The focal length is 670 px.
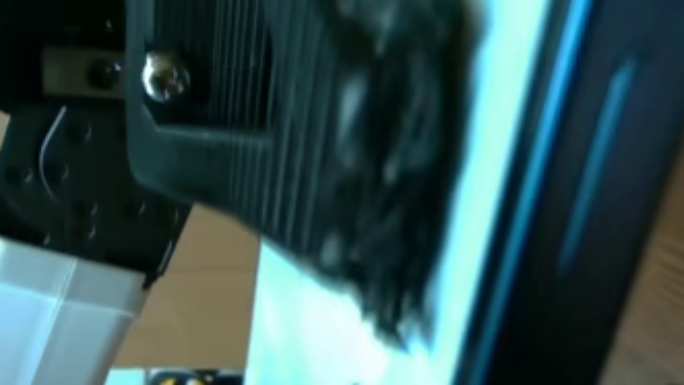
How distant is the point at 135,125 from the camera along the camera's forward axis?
0.10 meters

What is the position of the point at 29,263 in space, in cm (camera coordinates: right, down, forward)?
(-9.5, 2.2, 20.1)

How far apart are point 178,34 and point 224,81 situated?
0.01 meters

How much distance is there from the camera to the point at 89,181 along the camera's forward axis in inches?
7.51

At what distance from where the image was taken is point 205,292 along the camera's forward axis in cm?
95.3

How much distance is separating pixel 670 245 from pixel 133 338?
746 millimetres

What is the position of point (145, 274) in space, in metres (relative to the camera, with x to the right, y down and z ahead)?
(-0.063, 0.026, 0.212)

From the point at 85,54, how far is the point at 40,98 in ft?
0.04

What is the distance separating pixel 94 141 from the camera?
185mm

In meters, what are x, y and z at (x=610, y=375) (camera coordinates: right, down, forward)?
(0.169, 0.115, 0.429)

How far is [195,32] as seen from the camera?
9.2 centimetres

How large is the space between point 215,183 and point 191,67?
0.81 inches

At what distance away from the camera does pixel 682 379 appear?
37.1 cm

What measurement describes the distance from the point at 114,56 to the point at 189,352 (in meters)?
0.89

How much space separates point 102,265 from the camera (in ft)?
0.68

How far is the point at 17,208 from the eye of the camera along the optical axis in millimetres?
192

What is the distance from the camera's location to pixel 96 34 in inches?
4.62
